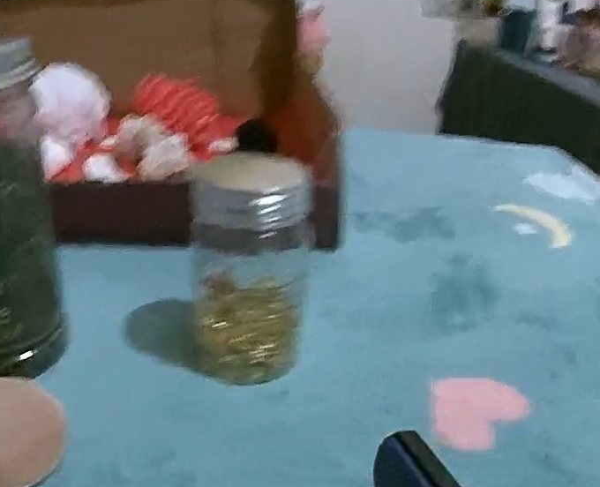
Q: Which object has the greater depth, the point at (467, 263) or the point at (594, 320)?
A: point at (467, 263)
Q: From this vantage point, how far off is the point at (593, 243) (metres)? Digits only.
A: 0.356
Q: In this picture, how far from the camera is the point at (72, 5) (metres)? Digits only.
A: 0.450
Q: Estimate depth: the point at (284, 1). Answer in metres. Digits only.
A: 0.469
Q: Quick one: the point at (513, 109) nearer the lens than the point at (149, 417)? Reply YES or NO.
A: NO
